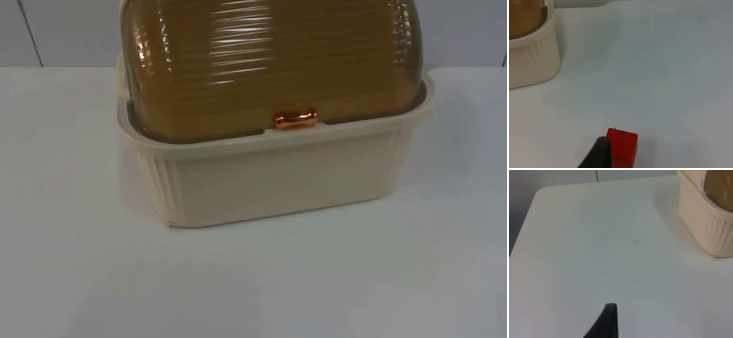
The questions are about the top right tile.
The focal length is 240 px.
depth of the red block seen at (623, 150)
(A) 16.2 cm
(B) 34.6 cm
(B)
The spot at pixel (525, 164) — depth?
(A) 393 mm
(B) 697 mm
(A)
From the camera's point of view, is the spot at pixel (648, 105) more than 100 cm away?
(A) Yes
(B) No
(B)
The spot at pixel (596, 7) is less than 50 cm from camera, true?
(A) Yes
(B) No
(B)
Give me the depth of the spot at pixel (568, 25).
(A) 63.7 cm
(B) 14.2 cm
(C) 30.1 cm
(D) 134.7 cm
(A)
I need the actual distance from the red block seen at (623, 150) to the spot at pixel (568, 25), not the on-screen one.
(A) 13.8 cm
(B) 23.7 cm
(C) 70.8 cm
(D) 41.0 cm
(D)
